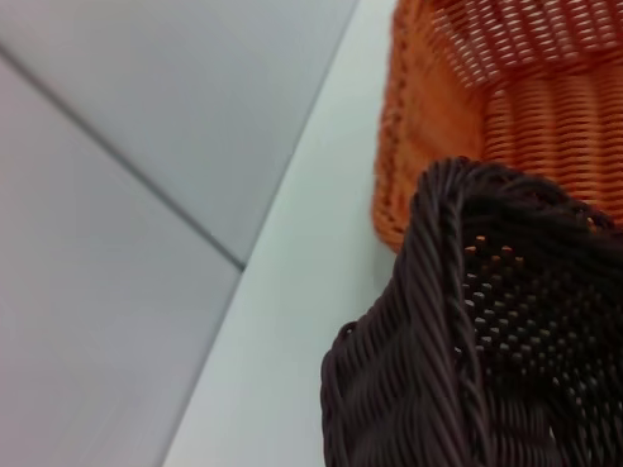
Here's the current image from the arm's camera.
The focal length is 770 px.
[request] Depth of the spot at pixel x=144, y=373 from the viewer? Tell me briefly.
[reply] 47.8 cm.
[request] Find the depth of the spot at pixel x=305, y=177. Tell me briefly.
[reply] 56.0 cm from the camera.
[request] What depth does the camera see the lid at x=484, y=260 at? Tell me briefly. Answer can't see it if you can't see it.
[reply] can't see it
